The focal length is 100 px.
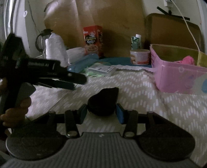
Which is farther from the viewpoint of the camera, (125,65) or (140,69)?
(125,65)

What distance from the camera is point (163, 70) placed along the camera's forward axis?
0.537ft

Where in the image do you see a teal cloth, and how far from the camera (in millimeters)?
(116, 61), 429 millimeters

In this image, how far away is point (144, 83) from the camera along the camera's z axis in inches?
8.58

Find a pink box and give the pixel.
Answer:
(175, 77)

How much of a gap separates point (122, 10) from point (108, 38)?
0.626 ft

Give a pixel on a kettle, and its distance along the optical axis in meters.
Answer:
(40, 40), 0.548 meters

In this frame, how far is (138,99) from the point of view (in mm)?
177

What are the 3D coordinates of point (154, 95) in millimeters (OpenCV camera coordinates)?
(106, 23, 168)

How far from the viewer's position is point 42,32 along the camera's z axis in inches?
20.45

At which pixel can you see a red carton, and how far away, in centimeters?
(93,40), 45.7 centimeters

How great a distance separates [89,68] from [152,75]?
7.87 inches

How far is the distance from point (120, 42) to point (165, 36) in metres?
0.262

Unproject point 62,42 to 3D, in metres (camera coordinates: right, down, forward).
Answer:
(-0.148, -0.158, 0.325)

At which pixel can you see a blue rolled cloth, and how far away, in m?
(83, 63), 0.346 m

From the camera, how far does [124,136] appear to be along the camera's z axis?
56mm

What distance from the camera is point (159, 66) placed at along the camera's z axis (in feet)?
0.581

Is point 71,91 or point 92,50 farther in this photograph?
point 92,50

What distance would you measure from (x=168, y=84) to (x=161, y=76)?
2.4 centimetres

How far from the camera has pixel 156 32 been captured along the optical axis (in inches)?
15.13

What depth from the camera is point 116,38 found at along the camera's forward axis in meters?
0.504

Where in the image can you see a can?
[140, 57]

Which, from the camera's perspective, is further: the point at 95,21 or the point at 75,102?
the point at 95,21
